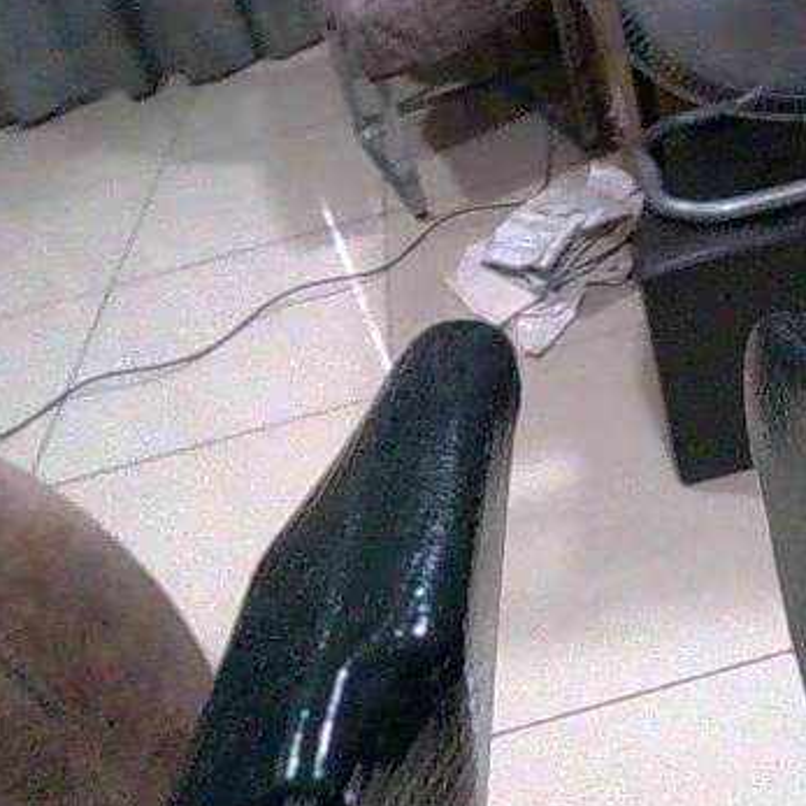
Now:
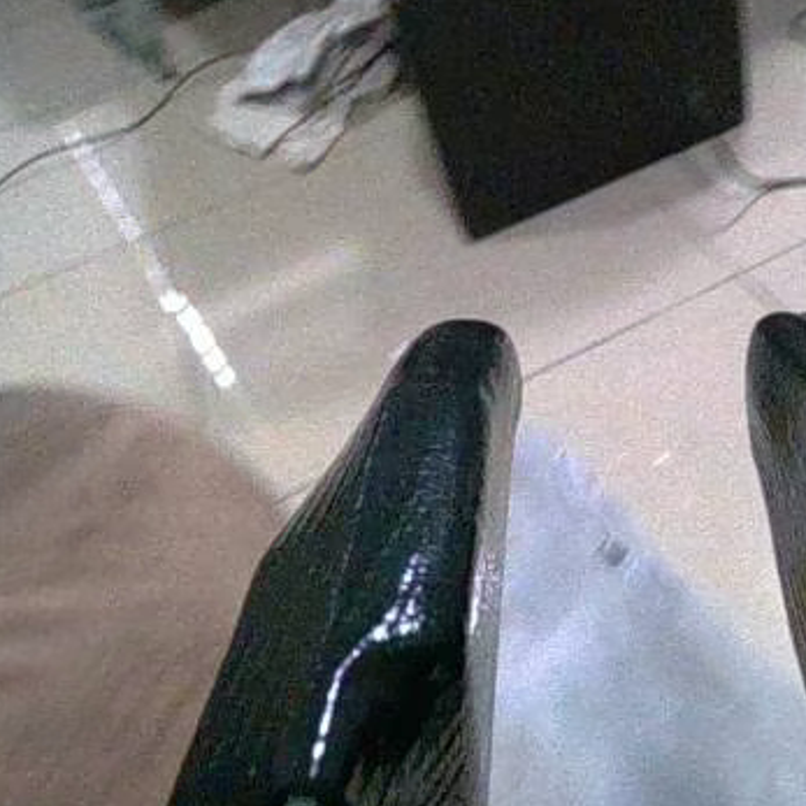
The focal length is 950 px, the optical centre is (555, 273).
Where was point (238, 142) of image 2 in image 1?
[477, 307]
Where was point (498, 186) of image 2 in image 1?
[713, 443]
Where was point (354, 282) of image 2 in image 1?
[563, 503]
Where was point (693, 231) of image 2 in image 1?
out of view
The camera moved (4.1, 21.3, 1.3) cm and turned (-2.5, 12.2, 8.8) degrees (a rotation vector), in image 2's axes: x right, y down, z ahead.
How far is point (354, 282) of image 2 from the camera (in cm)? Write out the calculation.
Match in image 1: (563, 503)
Lens distortion: small
Corrected for the turn = (563, 503) rotated by (2.5, -12.2, -8.8) degrees = (392, 475)
Shift in y = 475 - 282 = 193 px
Pixels from centre = 475 - 273 = 202 px
Depth = (focal length * move down - pixels from centre * move ahead) / shift = (950 * 21.3 - 202 * 1.3) / 193 = (20235 - 262.6) / 193 = 19972.4 / 193 = 103.5 cm
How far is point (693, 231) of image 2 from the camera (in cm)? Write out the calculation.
Match in image 1: out of view, so can't triangulate
Estimated depth ~ 98.4 cm
